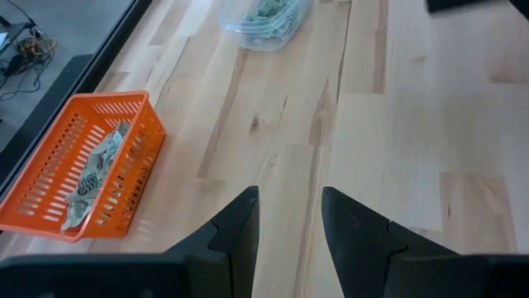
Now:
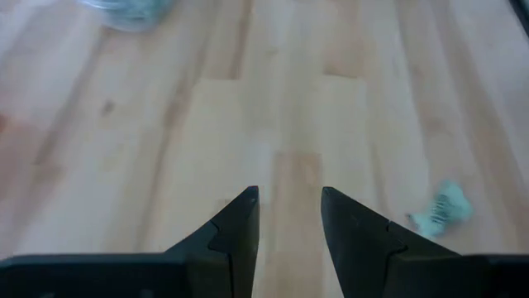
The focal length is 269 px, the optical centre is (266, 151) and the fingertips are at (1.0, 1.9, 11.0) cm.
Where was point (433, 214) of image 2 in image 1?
out of view
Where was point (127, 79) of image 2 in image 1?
[269, 97]
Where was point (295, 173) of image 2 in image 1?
[471, 196]
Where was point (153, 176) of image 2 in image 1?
[308, 193]
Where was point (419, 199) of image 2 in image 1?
out of view
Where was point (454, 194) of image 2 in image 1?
out of view
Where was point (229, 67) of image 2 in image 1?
[372, 80]
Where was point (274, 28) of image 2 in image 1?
[417, 34]
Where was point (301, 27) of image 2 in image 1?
[451, 31]
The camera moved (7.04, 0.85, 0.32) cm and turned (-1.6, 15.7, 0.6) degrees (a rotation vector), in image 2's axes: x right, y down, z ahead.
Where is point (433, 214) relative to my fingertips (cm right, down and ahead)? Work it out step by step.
In image 1: out of view, so can't triangulate
Depth by eye ≈ 20.9 cm
Right of the camera ≈ 13.1 cm
Down from the camera ≈ 5.0 cm
From the fingertips = (right, down, depth) − fingertips = (13.1, 5.0, 20.9) − (1.0, 1.9, 11.0) = (12.1, 3.1, 9.9) cm
Would the fingertips close on that exact spot? no
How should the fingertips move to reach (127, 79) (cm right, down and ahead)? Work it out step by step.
In image 1: (269, 97)
Lens distortion: small
With the camera's turn undone = (269, 97) rotated by (1.6, -15.7, -0.6) degrees = (193, 87)
Disparity in x = 193 − 127 = 66 px
Pixels from centre = 193 − 266 = -73 px
Depth = (focal length × move right − pixels from centre × move ahead) / disparity = (269 × 7.04 − (-73) × 0.32) / 66 = (1893.76 − (-23.36)) / 66 = 1917.12 / 66 = 29.0 cm
Right of the camera ≈ -15.2 cm
Down from the camera ≈ -7.8 cm
From the fingertips = (right, down, depth) − fingertips = (-15.2, -7.8, 29.0) − (1.0, 1.9, 11.0) = (-16.2, -9.7, 18.0) cm
Would the fingertips close on that exact spot? no
